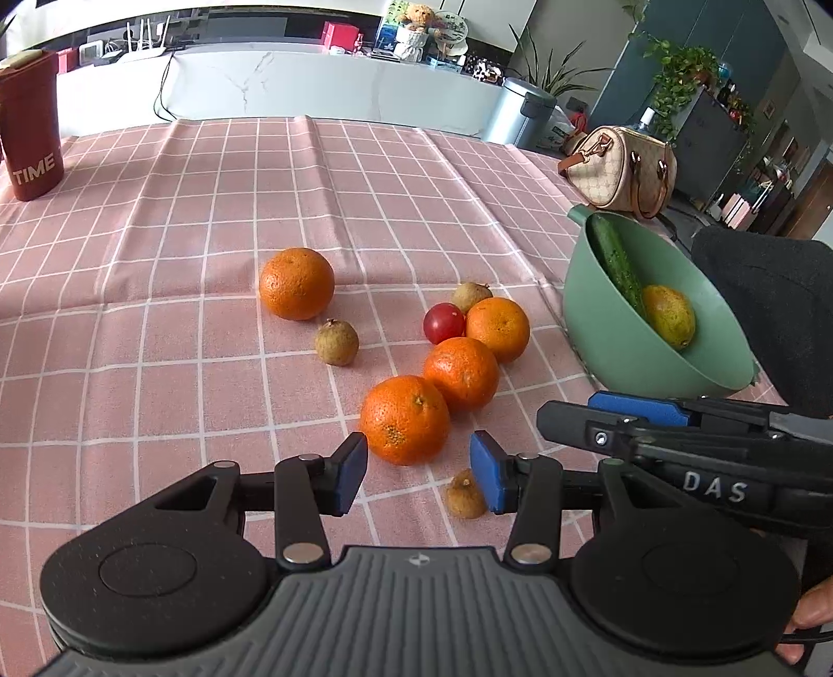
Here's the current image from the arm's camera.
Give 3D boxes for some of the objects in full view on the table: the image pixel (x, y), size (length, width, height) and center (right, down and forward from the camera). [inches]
- orange fruit: [405, 420], [1.6, 1.4, 1.5], [-0.3, 1.7, 7.4] in
- small brown fruit: [337, 342], [0.9, 0.8, 0.9], [-1.8, 0.2, 8.5] in
- orange fruit: [296, 284], [1.7, 1.3, 1.4], [-2.8, -1.1, 8.9] in

